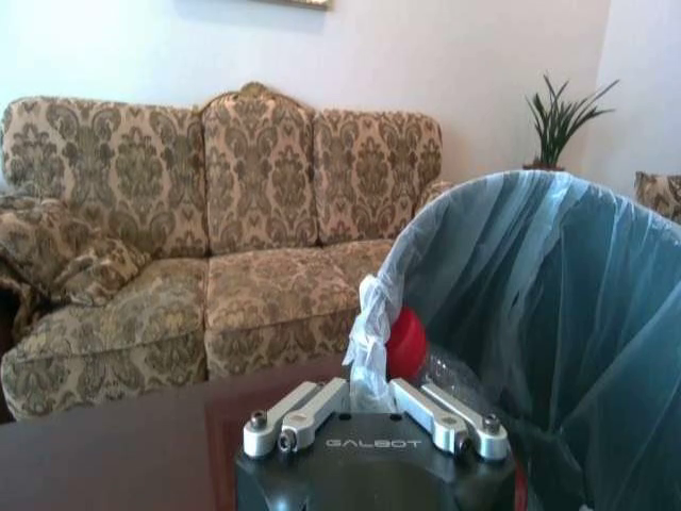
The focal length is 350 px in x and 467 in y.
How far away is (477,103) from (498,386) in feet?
7.734

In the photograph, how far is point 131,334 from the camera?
1052mm

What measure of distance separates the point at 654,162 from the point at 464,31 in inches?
59.49

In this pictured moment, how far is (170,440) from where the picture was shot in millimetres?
649

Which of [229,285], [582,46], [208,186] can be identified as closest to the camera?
[229,285]

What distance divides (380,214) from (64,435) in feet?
4.861

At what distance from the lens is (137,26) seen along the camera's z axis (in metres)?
1.660

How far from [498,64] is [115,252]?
2.404 meters

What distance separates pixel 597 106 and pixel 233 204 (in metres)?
2.785

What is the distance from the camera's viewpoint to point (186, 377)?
111.0 cm

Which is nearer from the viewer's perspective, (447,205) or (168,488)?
(447,205)

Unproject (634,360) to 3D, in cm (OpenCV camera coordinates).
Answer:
(22.4, 5.8, 26.5)

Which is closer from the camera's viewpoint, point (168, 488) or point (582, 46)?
point (168, 488)

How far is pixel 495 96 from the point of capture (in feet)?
7.858

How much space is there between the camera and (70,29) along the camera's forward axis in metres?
1.580

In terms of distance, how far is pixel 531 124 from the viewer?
254.6 cm

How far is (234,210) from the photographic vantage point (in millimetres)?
1650

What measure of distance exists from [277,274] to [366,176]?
68.8cm

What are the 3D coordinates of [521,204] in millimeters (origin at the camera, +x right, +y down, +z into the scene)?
(141, -33, 275)

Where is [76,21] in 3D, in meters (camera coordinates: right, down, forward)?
(-1.245, -0.825, 1.581)

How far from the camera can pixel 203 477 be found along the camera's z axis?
583mm

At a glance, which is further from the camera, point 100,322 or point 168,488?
point 100,322

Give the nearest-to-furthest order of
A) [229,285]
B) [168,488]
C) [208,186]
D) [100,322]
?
[168,488] → [100,322] → [229,285] → [208,186]
